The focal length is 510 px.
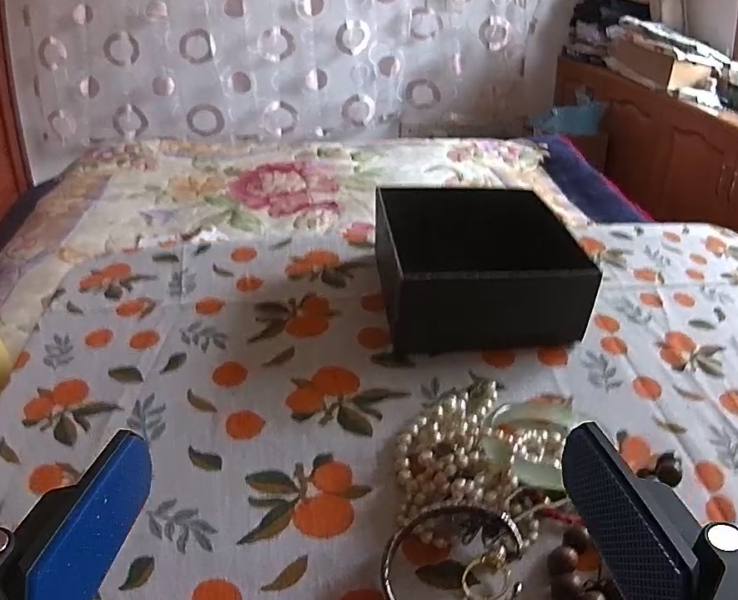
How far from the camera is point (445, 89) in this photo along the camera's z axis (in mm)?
2094

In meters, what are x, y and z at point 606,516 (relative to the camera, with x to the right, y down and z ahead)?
(0.046, 0.042, 0.086)

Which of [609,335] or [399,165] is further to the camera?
[399,165]

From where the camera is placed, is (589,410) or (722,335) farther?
(722,335)

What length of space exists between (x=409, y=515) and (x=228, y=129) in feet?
6.873

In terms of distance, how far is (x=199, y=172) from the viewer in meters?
1.249

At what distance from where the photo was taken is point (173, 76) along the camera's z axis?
186.6 centimetres

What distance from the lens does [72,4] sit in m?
1.579

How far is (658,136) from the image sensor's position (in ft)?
5.159

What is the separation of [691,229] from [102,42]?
2132 mm

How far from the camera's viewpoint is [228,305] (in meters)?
0.348

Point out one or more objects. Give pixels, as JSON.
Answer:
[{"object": "metal bangle", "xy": [446, 572]}, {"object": "pearl necklace", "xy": [444, 447]}, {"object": "open black box", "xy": [483, 274]}]

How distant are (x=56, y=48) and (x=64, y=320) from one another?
201.5 centimetres

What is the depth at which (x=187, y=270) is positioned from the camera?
38.5 centimetres

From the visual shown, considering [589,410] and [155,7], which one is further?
[155,7]

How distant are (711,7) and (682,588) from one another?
92.76 inches

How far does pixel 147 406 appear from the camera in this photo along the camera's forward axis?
0.268 metres

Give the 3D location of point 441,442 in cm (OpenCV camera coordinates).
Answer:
(3.4, 6.7, 23.3)
